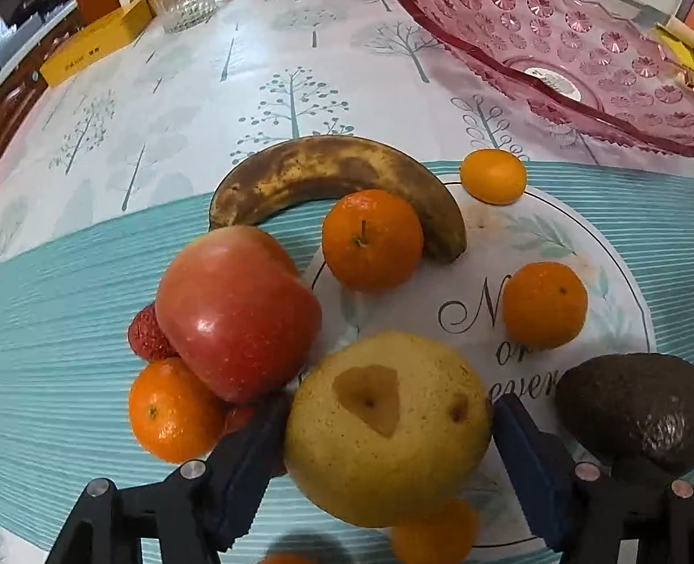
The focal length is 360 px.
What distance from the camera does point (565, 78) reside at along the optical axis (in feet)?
0.78

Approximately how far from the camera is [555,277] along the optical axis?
131 mm

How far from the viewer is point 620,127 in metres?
0.12

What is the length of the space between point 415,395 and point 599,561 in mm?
67

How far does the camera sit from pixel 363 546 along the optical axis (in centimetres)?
12.3

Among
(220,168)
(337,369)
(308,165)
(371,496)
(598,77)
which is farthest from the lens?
(598,77)

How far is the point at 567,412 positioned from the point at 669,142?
0.15m

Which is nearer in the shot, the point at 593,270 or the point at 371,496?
the point at 371,496

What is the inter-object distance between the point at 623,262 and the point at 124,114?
16.59 inches

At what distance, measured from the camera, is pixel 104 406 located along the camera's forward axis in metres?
0.16

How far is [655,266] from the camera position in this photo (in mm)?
165

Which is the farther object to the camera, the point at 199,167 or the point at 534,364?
the point at 199,167

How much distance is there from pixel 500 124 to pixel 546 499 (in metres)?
0.23

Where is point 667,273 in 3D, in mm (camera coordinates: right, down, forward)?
(208, -11, 162)

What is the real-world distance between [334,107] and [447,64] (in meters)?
0.11

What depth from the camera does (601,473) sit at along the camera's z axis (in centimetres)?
5.9

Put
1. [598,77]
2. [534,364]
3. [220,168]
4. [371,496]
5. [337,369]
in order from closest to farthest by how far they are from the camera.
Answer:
[371,496], [337,369], [534,364], [220,168], [598,77]

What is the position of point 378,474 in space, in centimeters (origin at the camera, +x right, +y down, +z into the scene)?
(0.8, 5.2, 8.6)

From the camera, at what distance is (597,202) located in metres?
0.18

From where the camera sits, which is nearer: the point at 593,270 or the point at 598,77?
the point at 593,270

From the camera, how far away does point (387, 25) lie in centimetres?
28.5

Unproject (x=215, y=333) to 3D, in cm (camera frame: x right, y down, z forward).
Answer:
(-4.4, 1.6, 11.2)

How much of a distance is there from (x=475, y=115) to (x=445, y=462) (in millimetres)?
225
